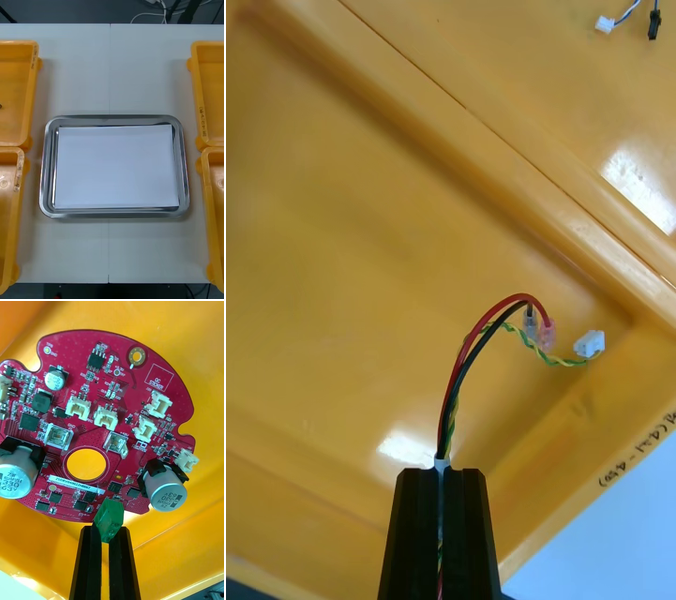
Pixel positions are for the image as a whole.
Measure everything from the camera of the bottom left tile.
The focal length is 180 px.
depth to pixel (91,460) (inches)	7.7
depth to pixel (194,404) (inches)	6.8
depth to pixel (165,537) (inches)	9.0
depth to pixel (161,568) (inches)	8.2
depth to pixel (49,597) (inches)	7.1
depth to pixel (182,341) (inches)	6.0
